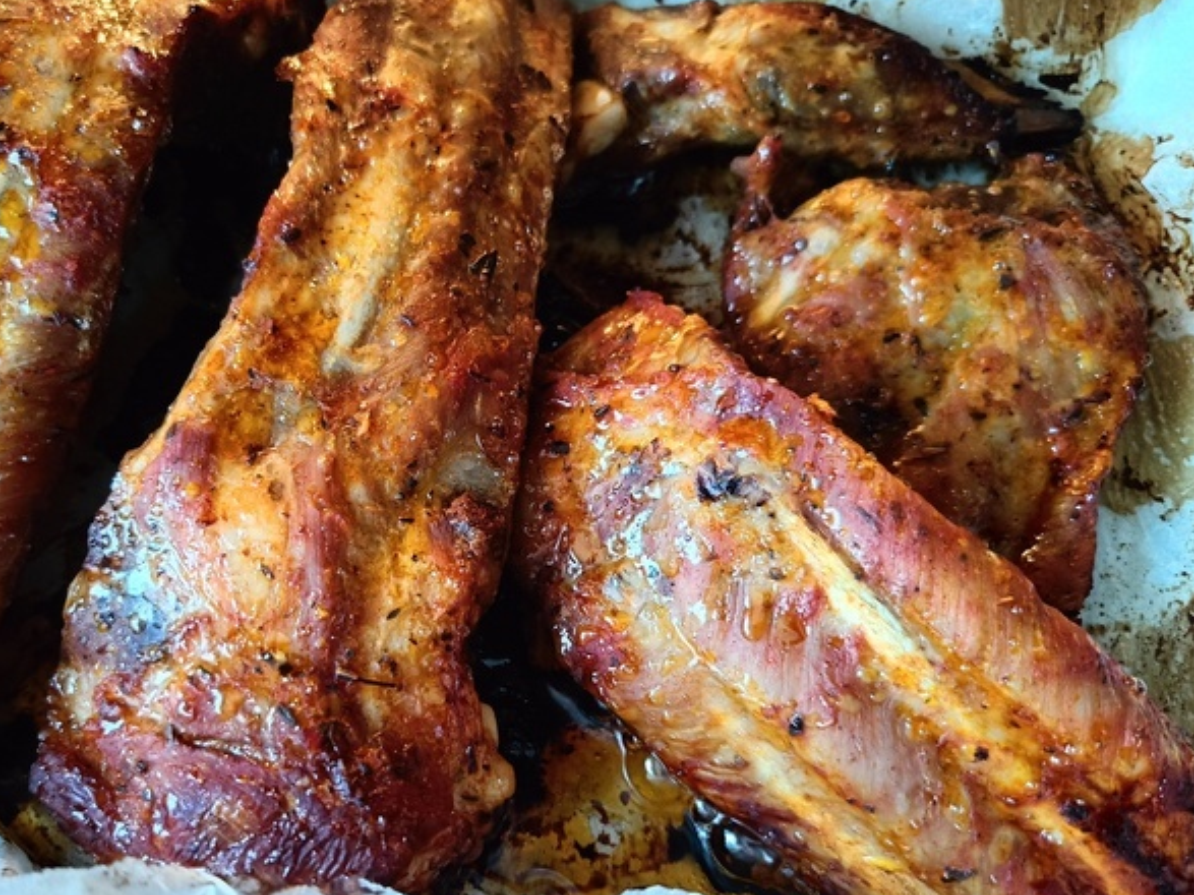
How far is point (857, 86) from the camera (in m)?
0.296
